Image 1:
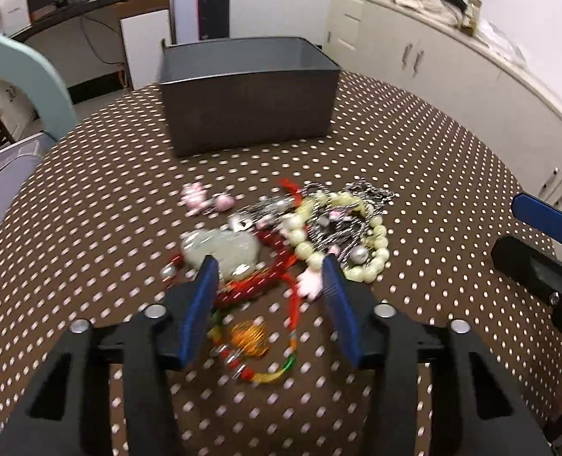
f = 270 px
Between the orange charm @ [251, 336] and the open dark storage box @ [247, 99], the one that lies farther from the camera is the open dark storage box.
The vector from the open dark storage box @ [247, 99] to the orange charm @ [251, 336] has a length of 155 millimetres.
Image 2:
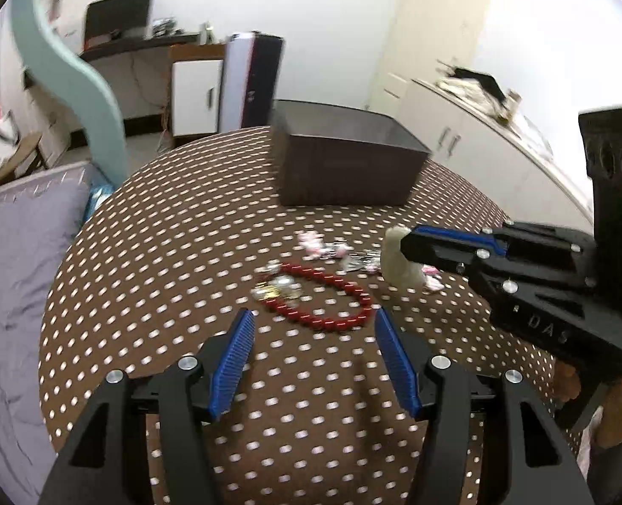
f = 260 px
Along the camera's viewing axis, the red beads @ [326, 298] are 169 millimetres out.
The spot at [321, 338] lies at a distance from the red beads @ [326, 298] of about 29 millimetres.
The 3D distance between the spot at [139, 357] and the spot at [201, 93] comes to 1487 millimetres.
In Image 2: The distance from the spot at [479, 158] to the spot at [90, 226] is 1168 millimetres.
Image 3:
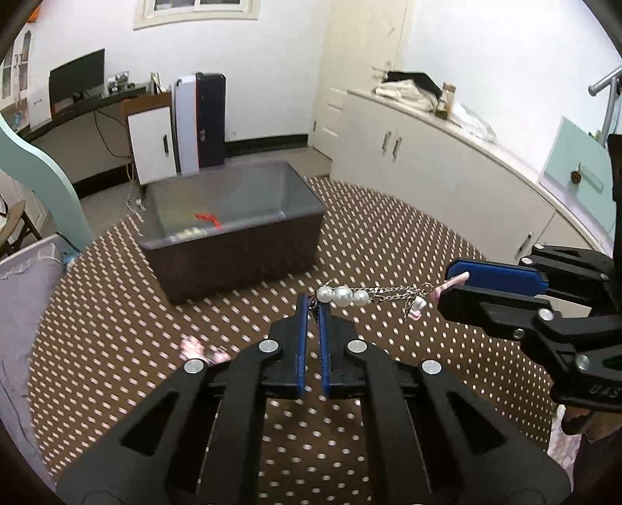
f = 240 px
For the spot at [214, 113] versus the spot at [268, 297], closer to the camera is the spot at [268, 297].
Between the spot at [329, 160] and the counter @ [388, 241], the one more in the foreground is the counter @ [388, 241].
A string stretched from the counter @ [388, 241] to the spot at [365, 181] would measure 1031 millimetres.
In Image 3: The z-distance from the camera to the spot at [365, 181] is 1231 millimetres.
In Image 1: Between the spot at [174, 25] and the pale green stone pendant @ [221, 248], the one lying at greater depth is the spot at [174, 25].
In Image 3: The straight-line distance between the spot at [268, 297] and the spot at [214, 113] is 1499 millimetres.
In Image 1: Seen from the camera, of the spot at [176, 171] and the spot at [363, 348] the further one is the spot at [176, 171].
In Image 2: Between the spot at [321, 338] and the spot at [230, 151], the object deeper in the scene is the spot at [230, 151].
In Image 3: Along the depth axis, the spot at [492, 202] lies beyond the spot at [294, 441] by 566 millimetres.
